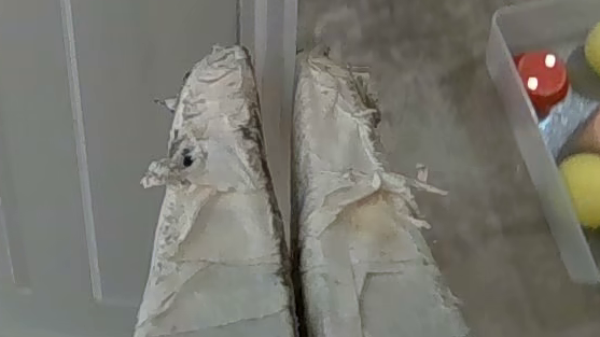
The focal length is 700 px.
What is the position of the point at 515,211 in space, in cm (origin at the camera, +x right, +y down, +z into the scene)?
(20.3, 4.0, 70.2)

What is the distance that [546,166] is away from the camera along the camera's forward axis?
2.141 feet

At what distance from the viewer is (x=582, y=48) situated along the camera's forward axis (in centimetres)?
73.8

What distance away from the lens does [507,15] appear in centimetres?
68.1

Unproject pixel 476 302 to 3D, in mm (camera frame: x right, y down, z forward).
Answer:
(160, 122, 679)

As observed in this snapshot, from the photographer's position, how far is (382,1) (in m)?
0.765

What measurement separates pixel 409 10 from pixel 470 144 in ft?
0.527

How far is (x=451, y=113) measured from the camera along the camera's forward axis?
72.9cm

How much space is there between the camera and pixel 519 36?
706 mm

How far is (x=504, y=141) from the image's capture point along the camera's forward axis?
2.366 feet

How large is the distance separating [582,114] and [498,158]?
0.095 meters

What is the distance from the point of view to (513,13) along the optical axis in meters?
0.683

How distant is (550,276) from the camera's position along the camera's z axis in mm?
686

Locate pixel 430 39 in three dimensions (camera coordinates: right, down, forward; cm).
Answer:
(13.6, -13.7, 75.3)

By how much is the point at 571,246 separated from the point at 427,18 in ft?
0.890
